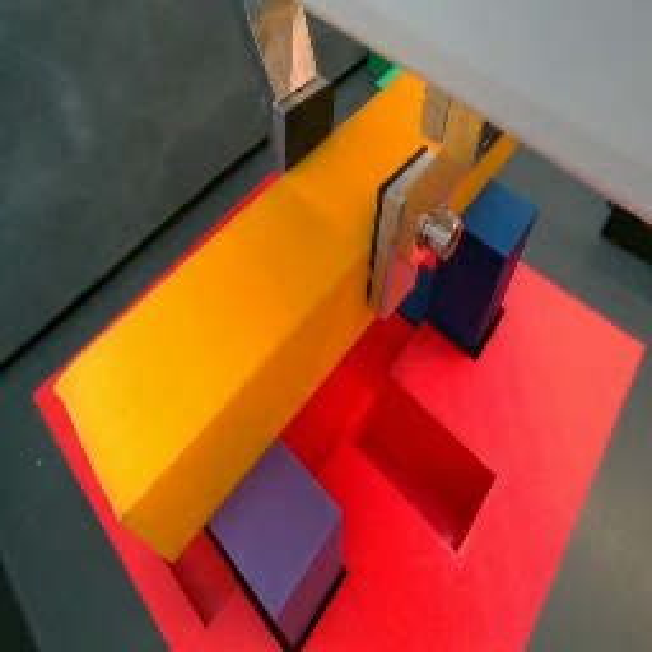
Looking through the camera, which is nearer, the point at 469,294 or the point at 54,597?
the point at 469,294

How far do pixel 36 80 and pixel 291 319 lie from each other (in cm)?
29.6

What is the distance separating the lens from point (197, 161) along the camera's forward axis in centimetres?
34.6

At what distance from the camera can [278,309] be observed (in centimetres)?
11.1

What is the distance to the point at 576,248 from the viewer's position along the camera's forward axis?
30.8 cm

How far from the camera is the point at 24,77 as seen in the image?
11.12 inches

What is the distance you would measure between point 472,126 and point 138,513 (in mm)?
102

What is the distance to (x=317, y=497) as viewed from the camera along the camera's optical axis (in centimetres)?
12.7

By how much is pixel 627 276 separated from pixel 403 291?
0.842 ft

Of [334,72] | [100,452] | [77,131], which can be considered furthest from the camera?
[334,72]

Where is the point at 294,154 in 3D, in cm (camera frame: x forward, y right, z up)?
(13.4, -0.8, 4.4)

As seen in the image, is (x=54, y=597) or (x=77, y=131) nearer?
(x=54, y=597)

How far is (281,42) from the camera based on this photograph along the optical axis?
0.389 feet

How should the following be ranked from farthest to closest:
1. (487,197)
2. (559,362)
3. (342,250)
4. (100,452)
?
1. (559,362)
2. (487,197)
3. (342,250)
4. (100,452)

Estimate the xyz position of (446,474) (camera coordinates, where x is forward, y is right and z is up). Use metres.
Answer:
(0.208, 0.067, -0.057)

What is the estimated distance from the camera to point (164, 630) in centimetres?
15.9

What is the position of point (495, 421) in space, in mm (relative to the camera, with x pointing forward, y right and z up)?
(191, 85, -33)

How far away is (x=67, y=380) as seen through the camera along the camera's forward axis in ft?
0.338

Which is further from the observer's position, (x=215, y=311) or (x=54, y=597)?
(x=54, y=597)

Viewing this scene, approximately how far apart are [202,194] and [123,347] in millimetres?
275

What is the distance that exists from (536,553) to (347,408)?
96 mm

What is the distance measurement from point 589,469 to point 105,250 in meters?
0.331

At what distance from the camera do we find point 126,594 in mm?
213
